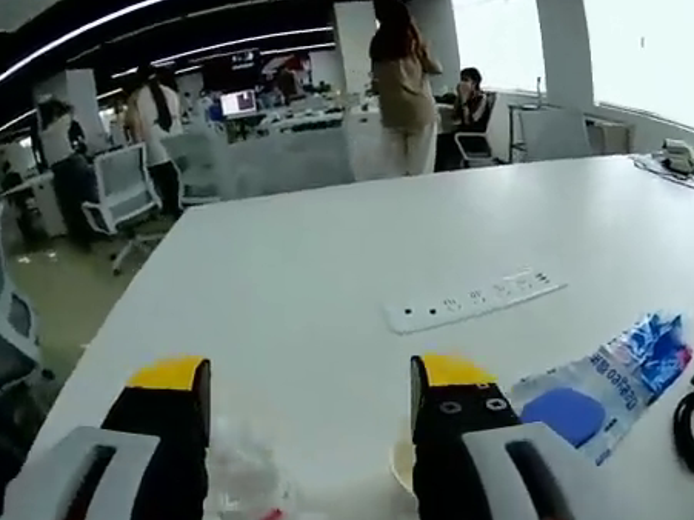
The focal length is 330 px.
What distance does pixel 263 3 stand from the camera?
4.08 m

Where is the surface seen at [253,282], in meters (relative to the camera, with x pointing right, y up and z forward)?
(-0.154, -0.039, 0.523)

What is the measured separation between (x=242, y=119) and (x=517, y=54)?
3.07 m

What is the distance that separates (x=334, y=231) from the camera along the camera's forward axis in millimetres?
659

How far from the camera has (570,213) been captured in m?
0.62

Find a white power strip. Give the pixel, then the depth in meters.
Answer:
[474, 300], 0.429 meters

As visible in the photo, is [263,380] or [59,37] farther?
[59,37]

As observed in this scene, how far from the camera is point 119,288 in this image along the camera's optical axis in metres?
2.02

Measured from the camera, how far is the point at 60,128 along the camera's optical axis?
214.9cm

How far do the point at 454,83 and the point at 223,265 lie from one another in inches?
179.58

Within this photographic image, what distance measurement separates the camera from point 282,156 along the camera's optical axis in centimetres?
96.6

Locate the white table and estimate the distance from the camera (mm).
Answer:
[317, 236], 649 mm

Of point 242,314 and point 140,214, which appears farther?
point 140,214

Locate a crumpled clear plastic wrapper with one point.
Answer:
[245, 485]

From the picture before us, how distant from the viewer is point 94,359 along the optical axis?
13.77 inches

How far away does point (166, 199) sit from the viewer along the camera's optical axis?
2.19 meters

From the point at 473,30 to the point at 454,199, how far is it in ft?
12.66

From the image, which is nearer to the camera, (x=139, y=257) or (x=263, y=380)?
(x=263, y=380)

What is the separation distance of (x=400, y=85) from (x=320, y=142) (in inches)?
28.42

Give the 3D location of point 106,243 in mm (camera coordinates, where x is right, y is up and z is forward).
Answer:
(-2485, 89, 2717)

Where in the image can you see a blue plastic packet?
[610, 382]
